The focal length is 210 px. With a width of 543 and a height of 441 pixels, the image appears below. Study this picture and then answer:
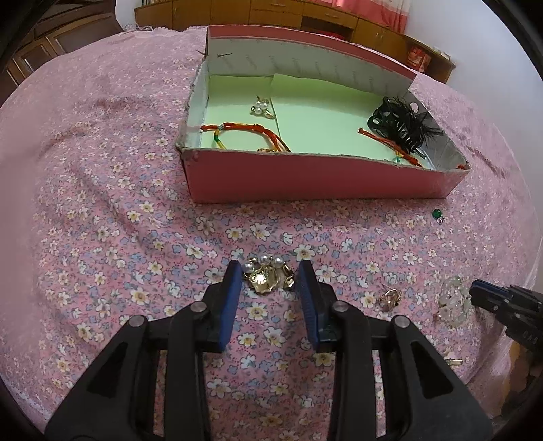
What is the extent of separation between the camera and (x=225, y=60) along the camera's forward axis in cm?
17.4

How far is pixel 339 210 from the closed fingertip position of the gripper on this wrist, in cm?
6.5

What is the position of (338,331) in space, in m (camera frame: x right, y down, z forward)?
(0.026, 0.043, 0.066)

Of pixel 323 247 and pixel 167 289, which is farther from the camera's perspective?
pixel 323 247

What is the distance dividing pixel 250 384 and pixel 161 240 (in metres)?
0.097

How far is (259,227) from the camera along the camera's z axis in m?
0.128

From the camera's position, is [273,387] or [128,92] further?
[128,92]

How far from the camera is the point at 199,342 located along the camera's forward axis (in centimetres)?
6.2

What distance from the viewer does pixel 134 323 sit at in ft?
0.197

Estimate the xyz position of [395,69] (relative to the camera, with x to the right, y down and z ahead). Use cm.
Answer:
(16.4, -19.0, 18.0)

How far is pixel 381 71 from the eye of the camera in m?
0.188

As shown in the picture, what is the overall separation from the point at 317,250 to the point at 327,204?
0.037 meters

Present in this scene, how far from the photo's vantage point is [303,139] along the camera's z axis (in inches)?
6.96

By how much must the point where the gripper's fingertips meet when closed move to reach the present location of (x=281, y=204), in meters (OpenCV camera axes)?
(0.009, -0.043, 0.007)

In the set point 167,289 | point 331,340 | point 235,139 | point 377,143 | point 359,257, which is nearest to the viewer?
point 331,340

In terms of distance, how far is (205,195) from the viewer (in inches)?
4.89

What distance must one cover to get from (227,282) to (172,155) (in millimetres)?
113

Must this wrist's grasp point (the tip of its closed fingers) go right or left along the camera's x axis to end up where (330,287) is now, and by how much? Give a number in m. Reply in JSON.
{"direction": "right", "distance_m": 0.029}

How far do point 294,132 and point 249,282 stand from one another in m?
0.138

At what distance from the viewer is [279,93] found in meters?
0.206

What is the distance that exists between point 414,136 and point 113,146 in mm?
311

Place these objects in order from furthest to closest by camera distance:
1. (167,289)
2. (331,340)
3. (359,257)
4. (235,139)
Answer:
1. (235,139)
2. (359,257)
3. (167,289)
4. (331,340)

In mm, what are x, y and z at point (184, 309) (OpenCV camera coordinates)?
(-34, 37, 73)

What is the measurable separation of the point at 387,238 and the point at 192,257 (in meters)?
0.132

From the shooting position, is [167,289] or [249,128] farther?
[249,128]

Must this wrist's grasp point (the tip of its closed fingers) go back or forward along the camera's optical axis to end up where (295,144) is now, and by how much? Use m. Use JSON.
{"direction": "forward", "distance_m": 0.041}

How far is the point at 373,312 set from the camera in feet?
0.349
